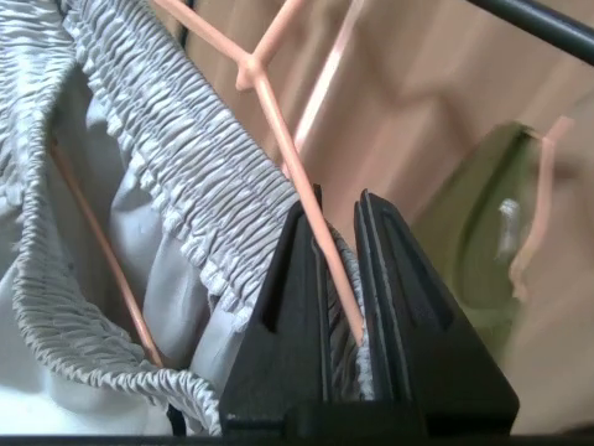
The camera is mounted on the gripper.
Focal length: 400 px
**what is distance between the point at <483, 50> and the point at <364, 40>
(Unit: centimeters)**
~15.1 centimeters

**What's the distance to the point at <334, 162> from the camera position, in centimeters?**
Roughly 65.6 centimeters from the viewpoint.

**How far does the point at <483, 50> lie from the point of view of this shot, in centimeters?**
Roughly 45.1 centimeters from the viewpoint.

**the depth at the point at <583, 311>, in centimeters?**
I'd say 51.5 centimeters.

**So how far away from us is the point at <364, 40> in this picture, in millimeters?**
About 522 millimeters from the camera.

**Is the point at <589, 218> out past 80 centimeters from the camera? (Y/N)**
N

